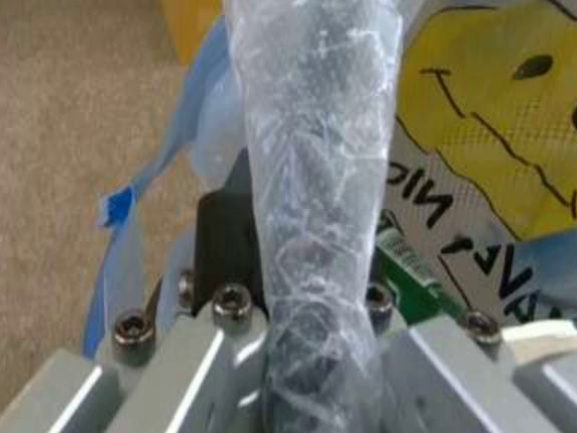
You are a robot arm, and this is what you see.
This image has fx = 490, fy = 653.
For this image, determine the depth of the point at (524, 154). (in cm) Its depth is about 24.2cm.
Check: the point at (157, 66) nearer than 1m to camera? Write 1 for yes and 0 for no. 1
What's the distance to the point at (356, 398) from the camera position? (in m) The camera is 0.096m from the point at (356, 398).
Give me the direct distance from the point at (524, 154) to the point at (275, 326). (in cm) Close to 18.4cm.
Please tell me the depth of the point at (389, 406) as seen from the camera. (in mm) Roughly 97mm from the viewpoint.
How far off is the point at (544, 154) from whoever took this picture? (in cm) That's 23.7cm.
